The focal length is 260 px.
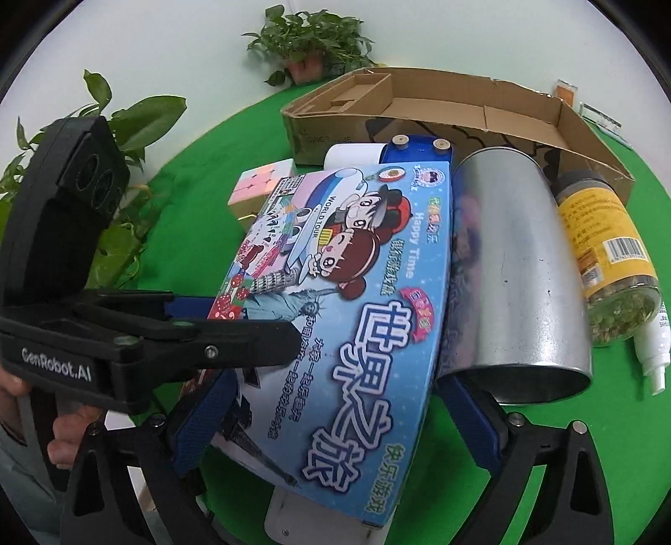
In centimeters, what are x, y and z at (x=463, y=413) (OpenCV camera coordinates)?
(5.0, 4.8, 8.6)

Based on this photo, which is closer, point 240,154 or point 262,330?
point 262,330

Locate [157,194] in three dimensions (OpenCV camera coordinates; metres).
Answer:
(-0.375, -0.203, 0.420)

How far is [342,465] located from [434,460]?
2.41 inches

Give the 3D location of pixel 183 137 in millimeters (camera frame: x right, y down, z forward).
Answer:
(-466, -468, 582)

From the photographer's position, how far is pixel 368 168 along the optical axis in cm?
17.1

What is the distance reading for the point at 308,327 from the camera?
0.128 m

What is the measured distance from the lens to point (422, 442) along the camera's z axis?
4.83 inches

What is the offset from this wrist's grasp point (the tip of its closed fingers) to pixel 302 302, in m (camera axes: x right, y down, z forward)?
(-0.019, -0.031, 0.007)

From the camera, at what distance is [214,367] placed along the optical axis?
9.0cm

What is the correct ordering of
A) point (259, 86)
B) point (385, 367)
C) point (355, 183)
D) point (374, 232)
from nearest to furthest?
point (385, 367) < point (374, 232) < point (355, 183) < point (259, 86)

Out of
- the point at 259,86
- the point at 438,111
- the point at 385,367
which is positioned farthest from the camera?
the point at 259,86

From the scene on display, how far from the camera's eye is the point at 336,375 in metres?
0.112

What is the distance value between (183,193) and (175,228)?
0.114 metres

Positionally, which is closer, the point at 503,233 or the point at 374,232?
the point at 503,233

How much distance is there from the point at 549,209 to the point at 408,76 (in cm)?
48.3

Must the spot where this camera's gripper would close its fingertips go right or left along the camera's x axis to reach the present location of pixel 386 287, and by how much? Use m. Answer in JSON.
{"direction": "right", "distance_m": 0.023}

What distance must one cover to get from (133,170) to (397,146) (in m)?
0.666

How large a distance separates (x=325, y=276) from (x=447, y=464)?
5.03 inches

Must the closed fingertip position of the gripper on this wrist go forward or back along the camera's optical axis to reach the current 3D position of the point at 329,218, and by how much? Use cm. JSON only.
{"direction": "forward", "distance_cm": 2.9}

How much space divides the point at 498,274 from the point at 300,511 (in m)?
0.165

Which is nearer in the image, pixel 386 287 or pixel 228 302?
pixel 386 287

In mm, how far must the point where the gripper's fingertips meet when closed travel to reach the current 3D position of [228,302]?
80

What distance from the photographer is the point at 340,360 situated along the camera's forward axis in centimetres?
11.5

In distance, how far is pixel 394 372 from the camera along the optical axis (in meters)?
0.104

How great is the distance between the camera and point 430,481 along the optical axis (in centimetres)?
10.8

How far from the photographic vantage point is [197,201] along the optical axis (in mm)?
336
